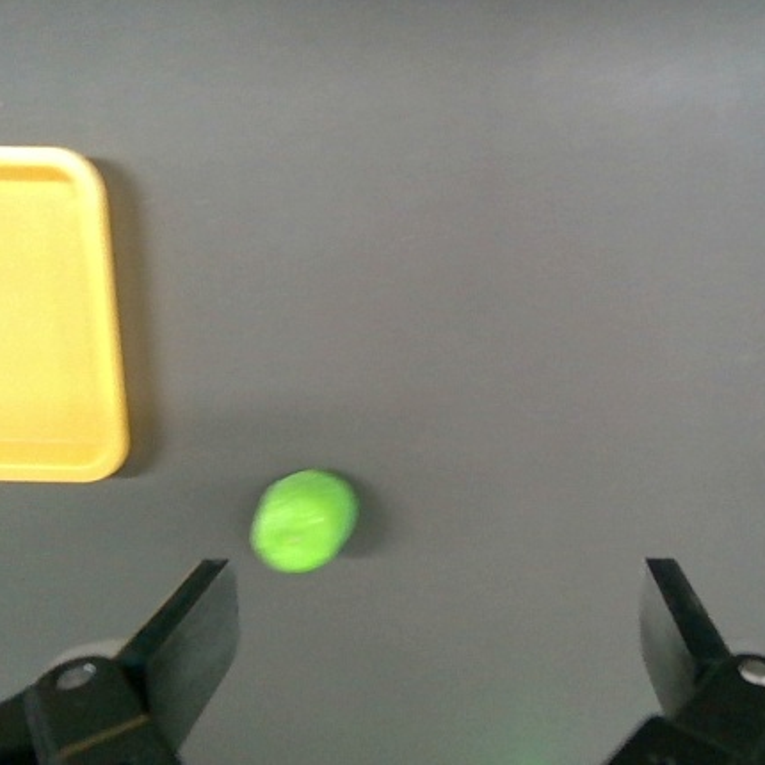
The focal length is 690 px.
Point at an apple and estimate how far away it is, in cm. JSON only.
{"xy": [303, 522], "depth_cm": 52.5}
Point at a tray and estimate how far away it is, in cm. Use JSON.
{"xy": [95, 445], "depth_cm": 58.1}
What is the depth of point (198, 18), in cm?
51.6
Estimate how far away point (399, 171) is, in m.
0.536
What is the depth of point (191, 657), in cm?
12.7
